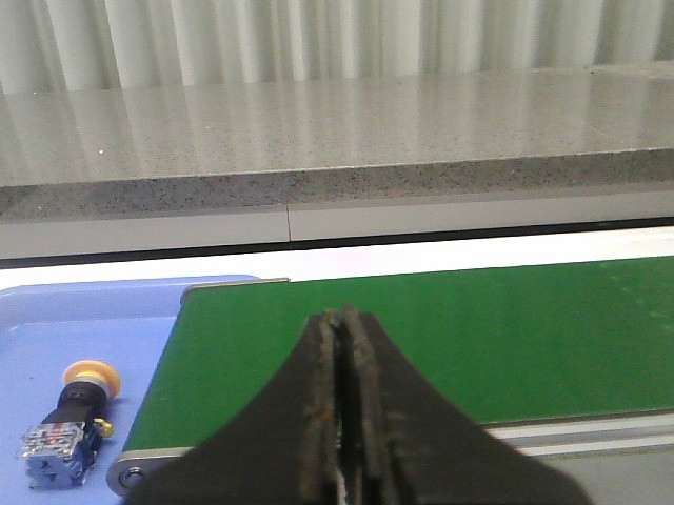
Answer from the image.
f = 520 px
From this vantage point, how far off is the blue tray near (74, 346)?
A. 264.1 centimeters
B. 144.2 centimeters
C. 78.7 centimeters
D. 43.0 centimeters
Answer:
D
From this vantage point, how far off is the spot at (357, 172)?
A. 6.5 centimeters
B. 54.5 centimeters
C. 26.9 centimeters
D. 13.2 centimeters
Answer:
B
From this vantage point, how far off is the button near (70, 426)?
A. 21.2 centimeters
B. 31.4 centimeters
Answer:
B
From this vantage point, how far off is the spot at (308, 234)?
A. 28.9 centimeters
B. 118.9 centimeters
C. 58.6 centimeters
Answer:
C
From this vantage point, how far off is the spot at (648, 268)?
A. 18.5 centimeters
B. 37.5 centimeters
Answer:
B
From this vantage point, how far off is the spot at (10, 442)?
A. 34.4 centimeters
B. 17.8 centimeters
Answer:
A
